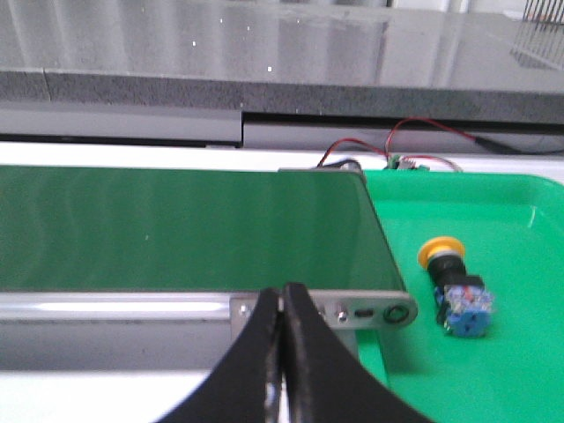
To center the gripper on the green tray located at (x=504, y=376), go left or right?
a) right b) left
a) right
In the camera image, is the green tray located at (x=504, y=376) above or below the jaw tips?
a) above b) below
b) below
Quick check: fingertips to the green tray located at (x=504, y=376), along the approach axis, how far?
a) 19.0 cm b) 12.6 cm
b) 12.6 cm
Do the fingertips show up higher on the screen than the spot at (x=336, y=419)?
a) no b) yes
b) yes
